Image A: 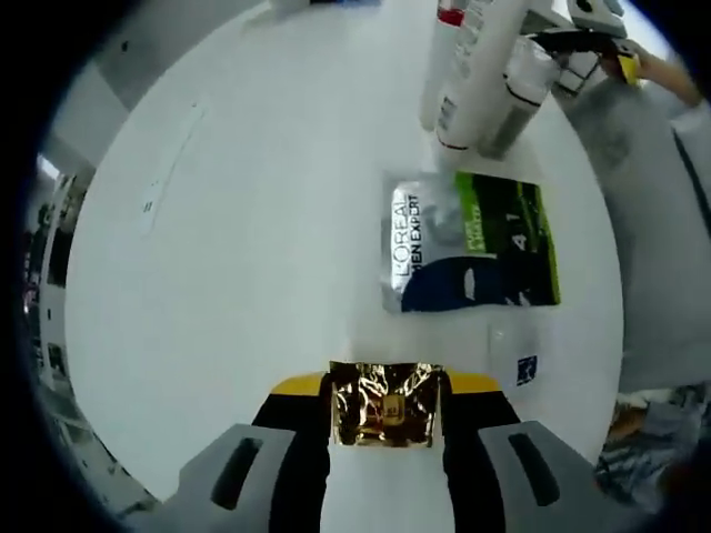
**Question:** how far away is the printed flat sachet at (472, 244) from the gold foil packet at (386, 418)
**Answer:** Somewhere around 0.137 m.

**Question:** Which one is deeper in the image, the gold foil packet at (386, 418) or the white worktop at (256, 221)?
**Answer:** The white worktop.

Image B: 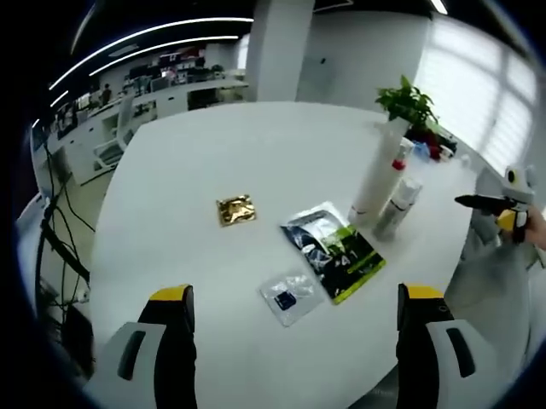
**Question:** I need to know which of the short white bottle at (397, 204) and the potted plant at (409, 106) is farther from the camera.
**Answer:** The potted plant sits farther back.

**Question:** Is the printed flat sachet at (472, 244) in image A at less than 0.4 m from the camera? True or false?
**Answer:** true

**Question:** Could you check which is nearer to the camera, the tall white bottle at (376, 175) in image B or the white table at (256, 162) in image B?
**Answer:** The tall white bottle, it seems.

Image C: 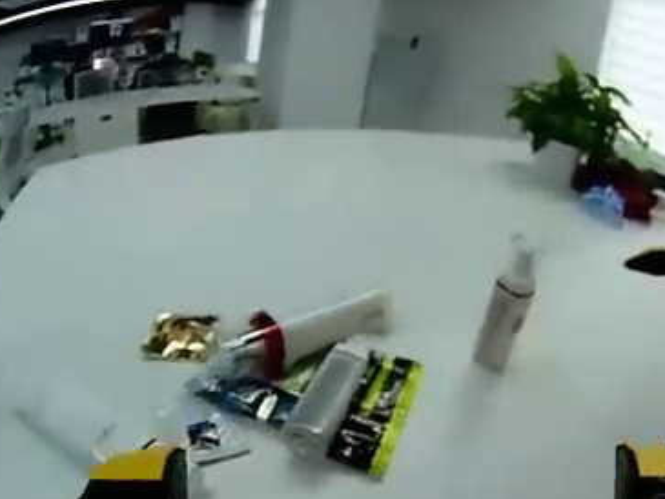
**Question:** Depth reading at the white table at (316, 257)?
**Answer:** I'd estimate 0.466 m.

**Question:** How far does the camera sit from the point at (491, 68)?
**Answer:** Maybe 2.486 m.

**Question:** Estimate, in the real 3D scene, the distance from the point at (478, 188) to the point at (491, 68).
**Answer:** Approximately 2.242 m.

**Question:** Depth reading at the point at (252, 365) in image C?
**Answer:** The point at (252, 365) in image C sits about 0.277 m away.

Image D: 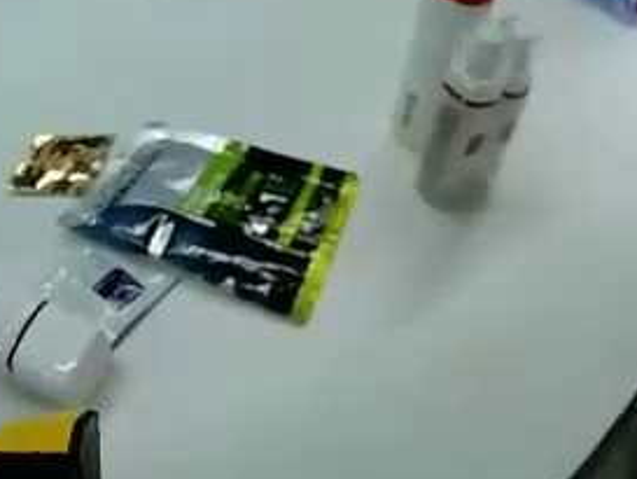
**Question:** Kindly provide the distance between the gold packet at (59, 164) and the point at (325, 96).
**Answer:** I'd say 0.214 m.

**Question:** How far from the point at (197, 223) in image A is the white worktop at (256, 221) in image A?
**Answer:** Looks like 0.076 m.

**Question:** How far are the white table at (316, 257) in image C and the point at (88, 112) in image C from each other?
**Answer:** roughly 2.106 m

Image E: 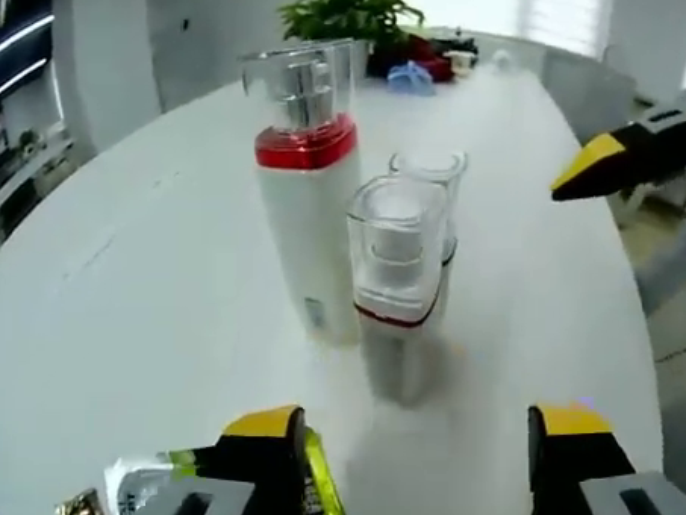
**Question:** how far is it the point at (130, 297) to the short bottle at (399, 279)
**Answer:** About 0.270 m.

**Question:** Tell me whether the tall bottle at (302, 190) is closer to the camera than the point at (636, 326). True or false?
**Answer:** true

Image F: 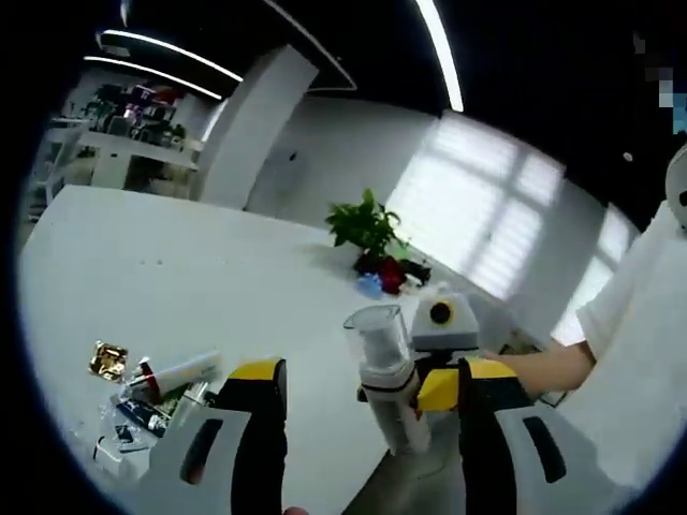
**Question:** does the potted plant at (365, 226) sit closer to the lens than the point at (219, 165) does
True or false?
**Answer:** true

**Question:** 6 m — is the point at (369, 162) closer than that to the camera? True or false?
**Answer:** true

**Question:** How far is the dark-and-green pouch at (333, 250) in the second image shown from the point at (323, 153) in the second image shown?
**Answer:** Best guess: 0.334 m.

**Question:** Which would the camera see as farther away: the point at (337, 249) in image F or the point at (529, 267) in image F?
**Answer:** I think the point at (529, 267) in image F.

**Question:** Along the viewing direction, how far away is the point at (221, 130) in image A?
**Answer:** Close to 0.205 m.

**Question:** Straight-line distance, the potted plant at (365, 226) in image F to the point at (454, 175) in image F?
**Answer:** About 1.680 m.

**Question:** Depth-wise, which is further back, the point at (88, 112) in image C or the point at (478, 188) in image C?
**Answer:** The point at (88, 112) in image C is further.

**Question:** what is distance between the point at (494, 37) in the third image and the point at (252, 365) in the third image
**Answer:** About 2.969 m.

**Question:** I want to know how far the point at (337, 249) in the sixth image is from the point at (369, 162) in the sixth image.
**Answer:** Close to 1.927 m.

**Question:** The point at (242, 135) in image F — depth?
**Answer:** I'd estimate 2.042 m.

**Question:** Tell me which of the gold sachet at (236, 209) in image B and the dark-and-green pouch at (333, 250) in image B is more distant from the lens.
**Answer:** Farther: the gold sachet

